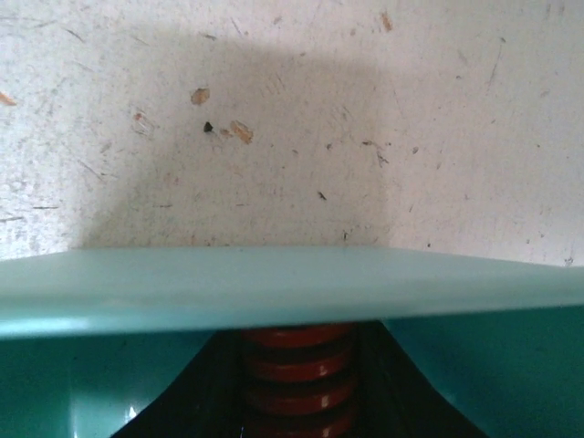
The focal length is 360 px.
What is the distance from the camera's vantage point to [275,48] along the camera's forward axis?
9.7 cm

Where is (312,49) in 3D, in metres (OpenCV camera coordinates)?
(0.007, -0.048, 0.100)

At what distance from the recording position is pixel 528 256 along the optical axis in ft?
0.400

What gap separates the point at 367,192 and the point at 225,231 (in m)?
0.043

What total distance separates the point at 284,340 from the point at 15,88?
3.44 inches

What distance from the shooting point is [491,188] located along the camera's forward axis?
0.116 metres

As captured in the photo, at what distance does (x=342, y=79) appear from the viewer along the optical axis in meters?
0.103

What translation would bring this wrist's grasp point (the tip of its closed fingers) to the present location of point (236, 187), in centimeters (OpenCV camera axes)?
(-1.5, -4.1, 0.1)

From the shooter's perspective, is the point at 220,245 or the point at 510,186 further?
the point at 510,186

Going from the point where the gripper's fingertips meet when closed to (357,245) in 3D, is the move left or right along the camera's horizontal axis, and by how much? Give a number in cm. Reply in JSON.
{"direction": "right", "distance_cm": 1.9}

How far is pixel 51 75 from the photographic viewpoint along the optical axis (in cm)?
8.5

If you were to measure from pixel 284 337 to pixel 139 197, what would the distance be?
51mm

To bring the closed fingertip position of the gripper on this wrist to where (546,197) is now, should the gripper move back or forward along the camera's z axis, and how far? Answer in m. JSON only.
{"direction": "forward", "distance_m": 0.026}

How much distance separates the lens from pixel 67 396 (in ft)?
0.293

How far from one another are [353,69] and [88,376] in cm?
11.1

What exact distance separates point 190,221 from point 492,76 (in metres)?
0.106

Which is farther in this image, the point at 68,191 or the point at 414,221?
the point at 414,221

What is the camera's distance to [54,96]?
86 mm

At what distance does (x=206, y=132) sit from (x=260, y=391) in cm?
6.5

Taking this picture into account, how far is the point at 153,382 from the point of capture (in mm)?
95

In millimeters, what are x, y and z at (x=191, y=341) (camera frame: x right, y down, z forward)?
(-27, 34, 97)

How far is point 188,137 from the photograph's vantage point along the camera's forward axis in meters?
0.093

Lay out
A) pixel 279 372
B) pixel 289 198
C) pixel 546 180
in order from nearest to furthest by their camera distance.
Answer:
1. pixel 279 372
2. pixel 289 198
3. pixel 546 180

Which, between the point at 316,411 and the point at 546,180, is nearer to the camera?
the point at 316,411

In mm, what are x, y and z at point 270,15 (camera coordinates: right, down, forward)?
(-5, -55, 97)

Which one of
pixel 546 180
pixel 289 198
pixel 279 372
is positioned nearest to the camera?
pixel 279 372

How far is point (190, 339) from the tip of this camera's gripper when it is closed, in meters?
0.028
